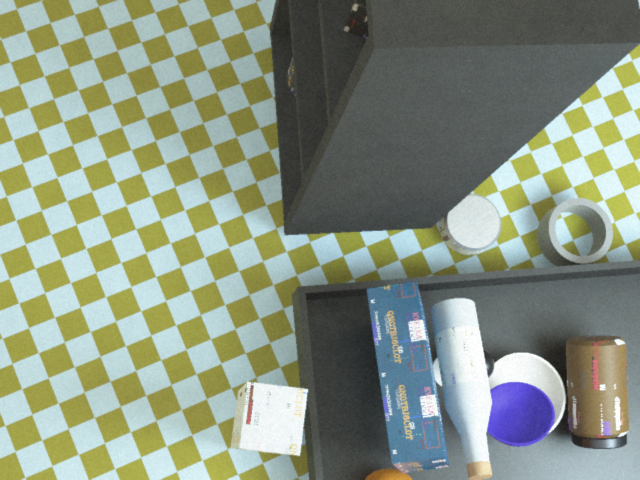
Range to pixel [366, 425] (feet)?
4.5
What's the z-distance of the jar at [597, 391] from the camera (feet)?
4.4
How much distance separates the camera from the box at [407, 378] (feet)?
3.9
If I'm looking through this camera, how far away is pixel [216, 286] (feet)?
4.5
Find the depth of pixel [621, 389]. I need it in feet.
4.4
